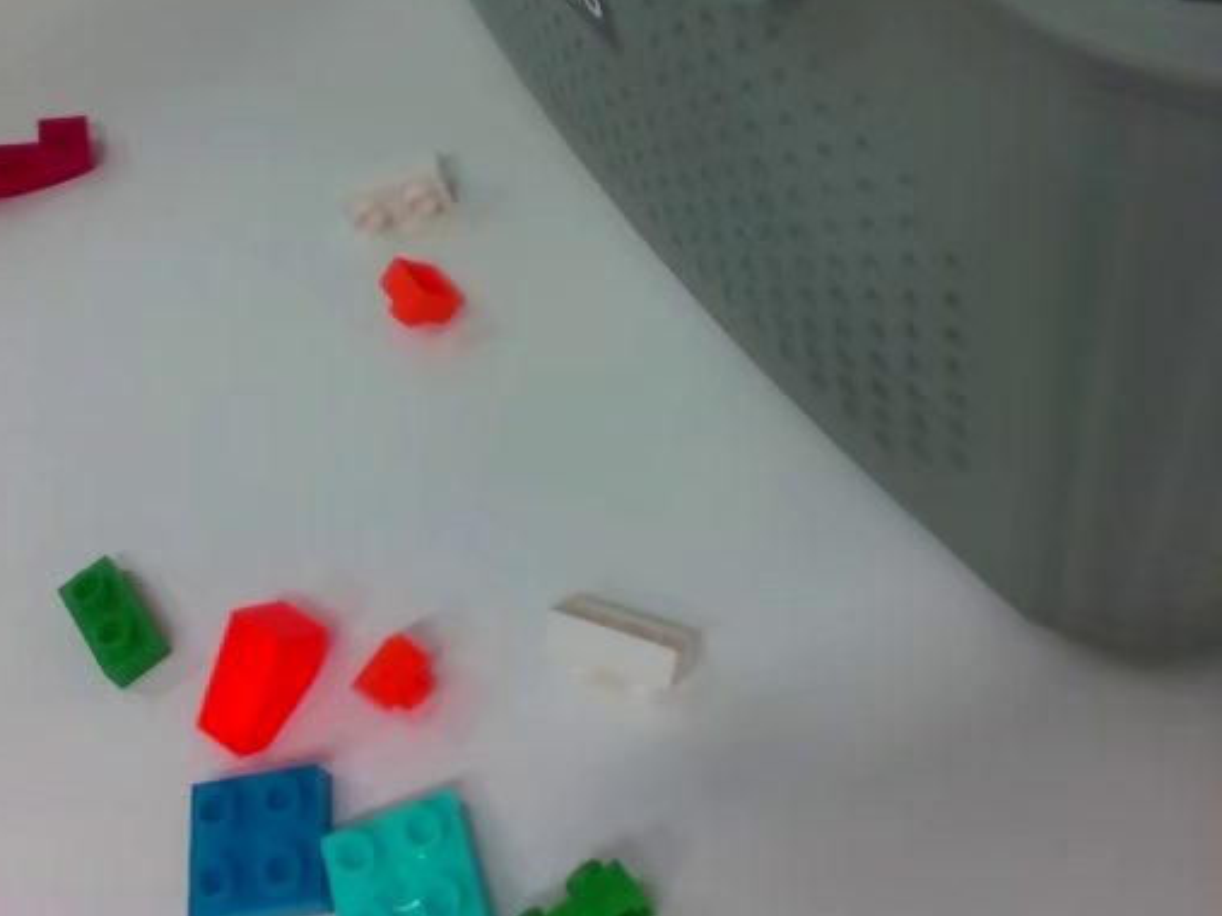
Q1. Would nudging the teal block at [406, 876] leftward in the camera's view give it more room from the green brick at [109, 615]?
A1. no

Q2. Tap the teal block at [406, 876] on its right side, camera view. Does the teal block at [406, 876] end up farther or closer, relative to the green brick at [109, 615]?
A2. closer

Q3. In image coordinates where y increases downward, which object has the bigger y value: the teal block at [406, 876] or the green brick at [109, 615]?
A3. the teal block

